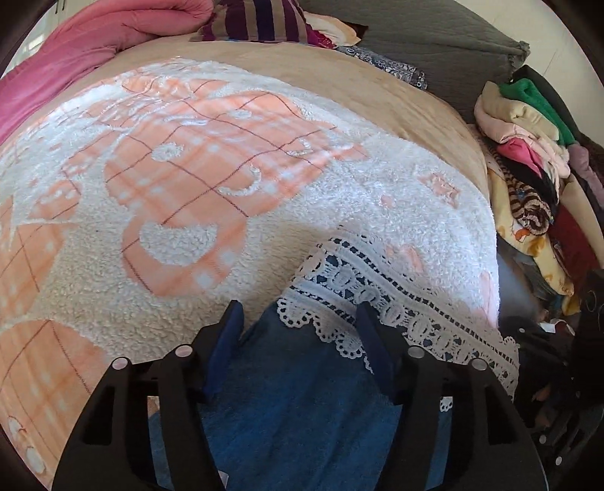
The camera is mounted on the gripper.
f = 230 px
depth reading for pixel (220, 168) (mm) = 157
pixel (225, 343) camera distance (mm) = 82
nearer item, pixel (111, 266) vs pixel (416, 138) = pixel (111, 266)
depth difference (pixel (425, 161) farther than pixel (296, 365)) (mm) = 156
